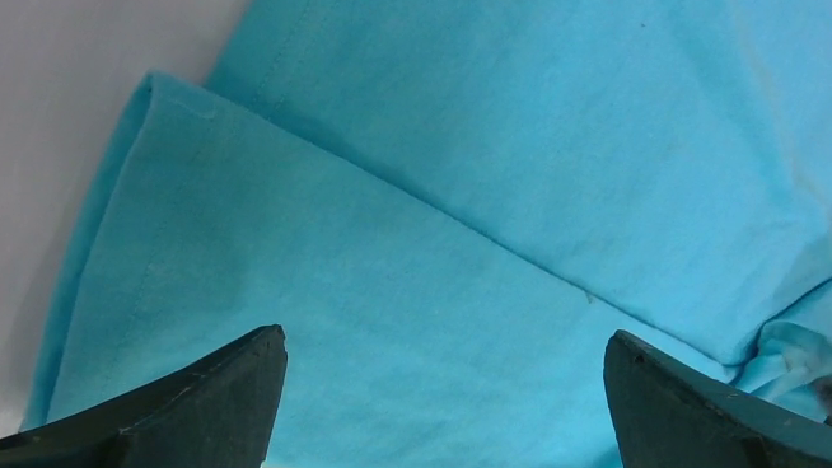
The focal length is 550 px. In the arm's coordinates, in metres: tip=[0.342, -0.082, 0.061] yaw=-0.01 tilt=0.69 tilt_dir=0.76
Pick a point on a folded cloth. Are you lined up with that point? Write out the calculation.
Folded cloth: at (425, 261)
Where the gripper would land if lowered straight down: (368, 281)
Gap right in the image: about 0.022 m
Gap up in the image: about 0.003 m
Image right, in the arm's axes = (cos(yaw), sin(yaw)) = (cos(-0.01), sin(-0.01)) = (1.000, -0.010)
Image up, in the arm's axes = (-sin(yaw), cos(yaw)) = (0.010, 1.000)
Move = gap right * image right + gap up * image up = 0.022 * (1.000, -0.010) + 0.003 * (0.010, 1.000) = (0.022, 0.003) m
Target = tip + move = (0.342, -0.082) + (0.022, 0.003) = (0.364, -0.079) m
Distance to move = sqrt(0.022^2 + 0.003^2) = 0.022 m
Lined up (within 0.02 m)? 0.022 >= 0.02, so no
